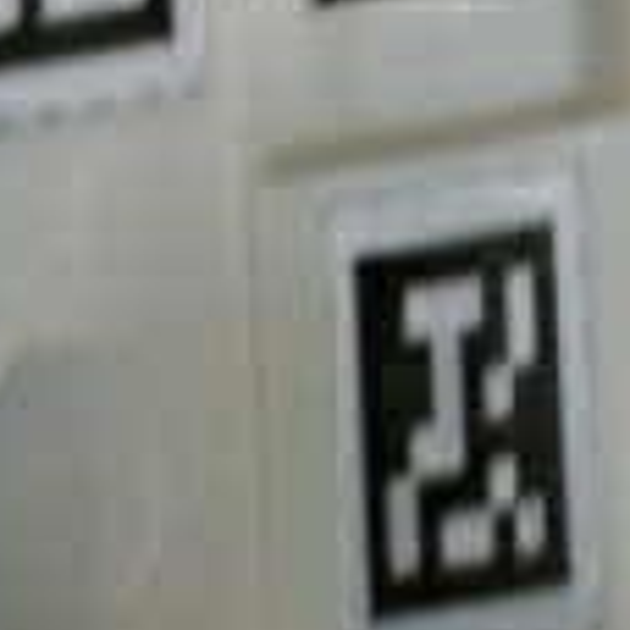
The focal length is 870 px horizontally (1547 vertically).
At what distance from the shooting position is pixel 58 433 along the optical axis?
0.239ft

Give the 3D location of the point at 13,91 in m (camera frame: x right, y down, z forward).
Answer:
(-0.028, -0.011, 0.084)

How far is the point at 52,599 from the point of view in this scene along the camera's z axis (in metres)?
0.07

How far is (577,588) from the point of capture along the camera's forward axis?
87 mm

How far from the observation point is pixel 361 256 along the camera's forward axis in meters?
0.09

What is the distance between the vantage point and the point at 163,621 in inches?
3.22

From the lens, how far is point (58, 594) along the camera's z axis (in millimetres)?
73

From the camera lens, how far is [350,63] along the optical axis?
95 mm

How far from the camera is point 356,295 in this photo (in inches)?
3.50

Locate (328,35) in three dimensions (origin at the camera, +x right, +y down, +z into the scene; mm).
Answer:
(2, -17, 95)

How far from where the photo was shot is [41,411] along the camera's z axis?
73 mm
